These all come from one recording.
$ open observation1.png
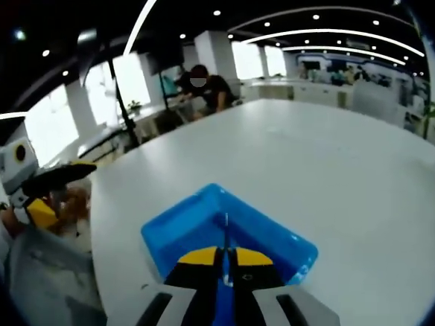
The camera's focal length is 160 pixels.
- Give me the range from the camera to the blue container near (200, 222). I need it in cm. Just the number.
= 22
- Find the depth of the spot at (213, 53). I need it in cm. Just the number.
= 298
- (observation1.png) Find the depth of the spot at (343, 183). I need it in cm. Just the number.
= 23
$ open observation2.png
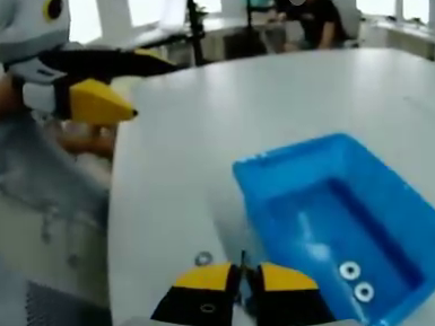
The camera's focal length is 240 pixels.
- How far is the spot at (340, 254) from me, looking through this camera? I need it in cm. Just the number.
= 17
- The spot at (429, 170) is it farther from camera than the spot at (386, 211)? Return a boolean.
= true
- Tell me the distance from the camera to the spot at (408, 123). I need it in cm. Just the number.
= 30
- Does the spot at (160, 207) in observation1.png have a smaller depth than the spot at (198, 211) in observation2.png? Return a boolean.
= false
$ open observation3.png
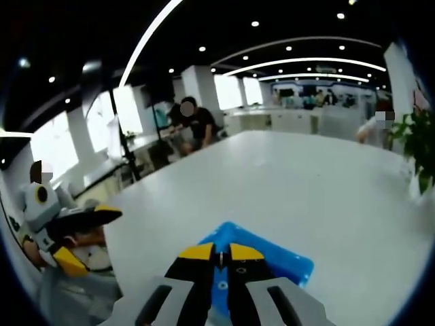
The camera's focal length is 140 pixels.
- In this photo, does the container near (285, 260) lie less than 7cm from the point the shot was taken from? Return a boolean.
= false
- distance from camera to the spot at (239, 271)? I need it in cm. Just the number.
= 6
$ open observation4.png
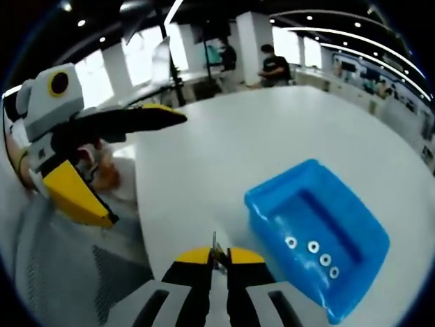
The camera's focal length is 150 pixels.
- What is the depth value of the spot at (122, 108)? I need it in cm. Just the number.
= 12
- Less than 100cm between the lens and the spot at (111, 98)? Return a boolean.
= false
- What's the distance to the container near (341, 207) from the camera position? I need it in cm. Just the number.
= 13
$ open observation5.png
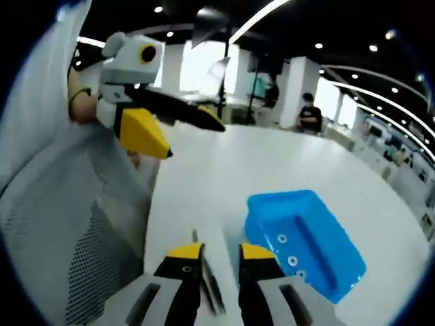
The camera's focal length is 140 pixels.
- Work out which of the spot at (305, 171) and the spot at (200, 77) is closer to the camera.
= spot at (305, 171)
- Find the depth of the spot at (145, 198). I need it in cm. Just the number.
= 23
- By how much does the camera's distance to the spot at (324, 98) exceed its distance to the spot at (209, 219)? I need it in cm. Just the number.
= 314
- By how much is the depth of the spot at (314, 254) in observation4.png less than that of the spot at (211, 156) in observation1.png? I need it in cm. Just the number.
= 30
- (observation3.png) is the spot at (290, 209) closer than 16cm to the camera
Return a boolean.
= false
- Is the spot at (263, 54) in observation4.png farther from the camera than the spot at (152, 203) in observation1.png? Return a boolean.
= true
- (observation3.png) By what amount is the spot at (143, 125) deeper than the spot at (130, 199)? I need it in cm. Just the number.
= 298
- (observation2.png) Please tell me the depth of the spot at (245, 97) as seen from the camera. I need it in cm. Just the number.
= 45
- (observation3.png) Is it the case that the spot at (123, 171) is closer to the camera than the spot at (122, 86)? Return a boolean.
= true
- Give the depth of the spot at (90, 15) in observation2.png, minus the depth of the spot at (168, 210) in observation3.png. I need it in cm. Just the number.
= 257
